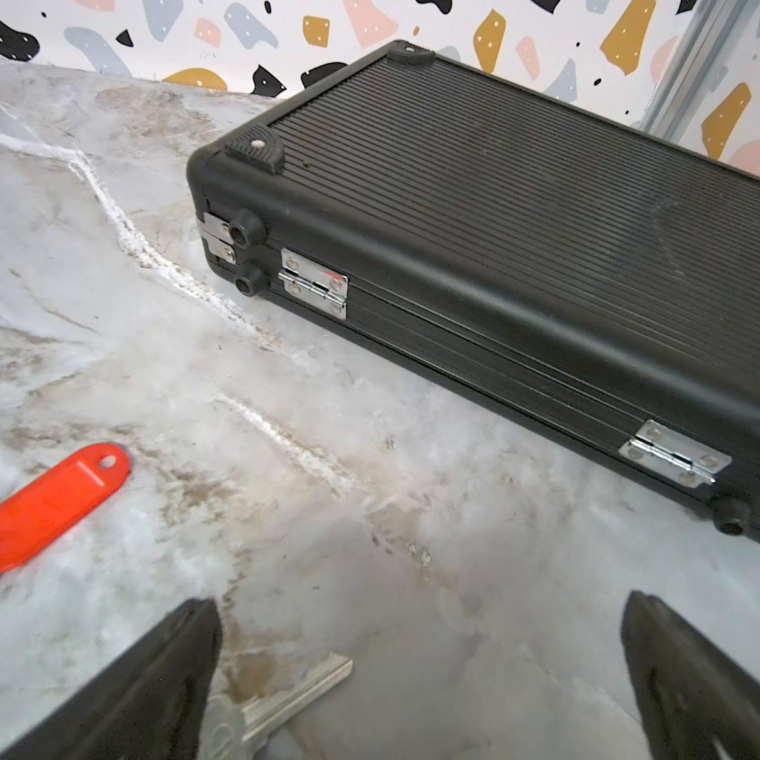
What side-to-side motion aligns the claw with the closed black ribbed case at pixel [549, 257] (cm)? Number only. Count left as positive. Answer: -5.1
can u tell if the loose key at pixel [278, 703] is left or right of gripper Answer: left
Determine the left-right offset of the red tag at pixel [48, 504] from the fingertips. [cm] Number only. Use signs: + is left. Answer: 12.8
Could you estimate how far the loose key at pixel [278, 703] is from the camera (cm)? Number only. Answer: 12.8
How far does the TCP still need to travel forward to reach the level of the closed black ribbed case at pixel [549, 257] (cm)? Number only. Answer: 11.7
